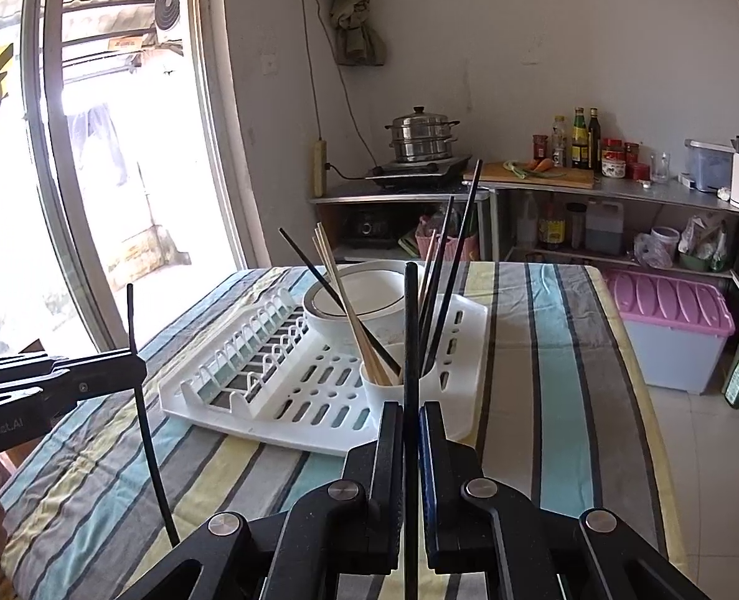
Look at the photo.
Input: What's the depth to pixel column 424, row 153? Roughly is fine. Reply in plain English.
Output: I'd estimate 139 cm.
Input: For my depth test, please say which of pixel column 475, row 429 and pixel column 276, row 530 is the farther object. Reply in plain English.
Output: Pixel column 475, row 429 is deeper.
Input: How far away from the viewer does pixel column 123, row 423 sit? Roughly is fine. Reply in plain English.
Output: About 41 cm from the camera.
